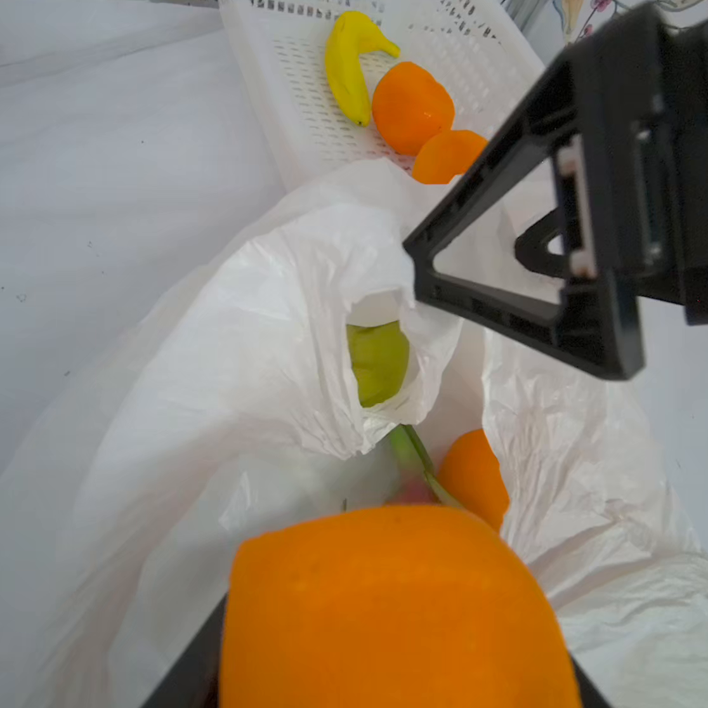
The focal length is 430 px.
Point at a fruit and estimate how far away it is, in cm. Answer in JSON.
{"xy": [412, 102], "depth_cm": 37.3}
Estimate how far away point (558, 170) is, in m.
0.097
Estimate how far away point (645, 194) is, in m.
0.082
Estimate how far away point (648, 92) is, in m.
0.078
